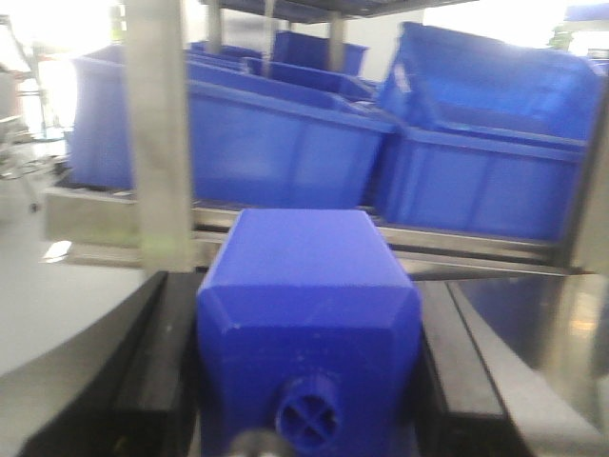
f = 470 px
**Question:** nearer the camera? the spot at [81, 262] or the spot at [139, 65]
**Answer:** The spot at [139, 65].

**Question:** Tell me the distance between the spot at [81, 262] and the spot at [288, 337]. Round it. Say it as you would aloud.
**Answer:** Sixty-six centimetres.

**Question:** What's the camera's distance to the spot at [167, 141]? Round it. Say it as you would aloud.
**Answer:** Fifty-six centimetres.

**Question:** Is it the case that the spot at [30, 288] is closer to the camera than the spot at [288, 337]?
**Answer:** No.

